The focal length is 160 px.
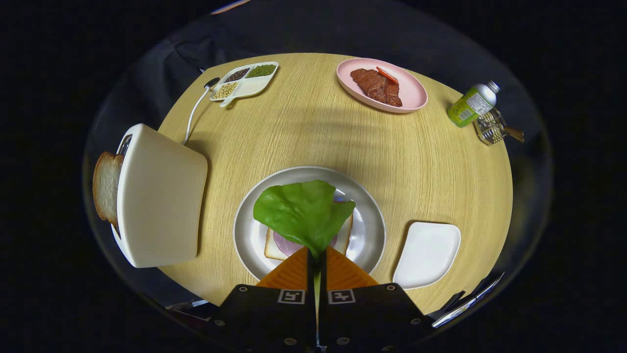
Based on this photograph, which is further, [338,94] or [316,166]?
[338,94]

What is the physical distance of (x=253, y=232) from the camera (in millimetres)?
209

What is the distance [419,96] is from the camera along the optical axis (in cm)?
25.9

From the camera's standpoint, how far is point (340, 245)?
193 mm

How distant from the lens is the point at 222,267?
20.4 centimetres

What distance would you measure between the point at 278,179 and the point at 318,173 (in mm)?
56

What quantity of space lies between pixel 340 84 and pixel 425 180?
28.0 centimetres

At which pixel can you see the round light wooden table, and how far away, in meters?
(303,132), 0.255 meters

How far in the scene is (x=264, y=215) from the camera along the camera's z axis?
0.465ft

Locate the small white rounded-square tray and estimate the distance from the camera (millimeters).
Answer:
(427, 253), 200 millimeters

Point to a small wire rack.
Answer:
(491,128)

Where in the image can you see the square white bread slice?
(272, 247)

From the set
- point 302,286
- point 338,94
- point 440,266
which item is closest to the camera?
point 302,286

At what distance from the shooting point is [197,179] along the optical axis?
201 mm

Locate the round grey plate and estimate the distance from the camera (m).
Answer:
(372, 230), 0.201 m

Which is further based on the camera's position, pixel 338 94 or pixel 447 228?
pixel 338 94

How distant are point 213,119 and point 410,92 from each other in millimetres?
449

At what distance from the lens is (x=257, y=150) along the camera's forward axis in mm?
249

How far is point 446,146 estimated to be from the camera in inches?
9.75

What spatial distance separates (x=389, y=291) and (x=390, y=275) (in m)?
0.189

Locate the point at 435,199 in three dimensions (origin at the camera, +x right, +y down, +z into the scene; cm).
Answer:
(20.4, 3.2, 22.4)

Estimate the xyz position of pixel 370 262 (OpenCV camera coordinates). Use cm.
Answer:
(7.1, 12.5, 18.8)

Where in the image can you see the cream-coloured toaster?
(159, 196)
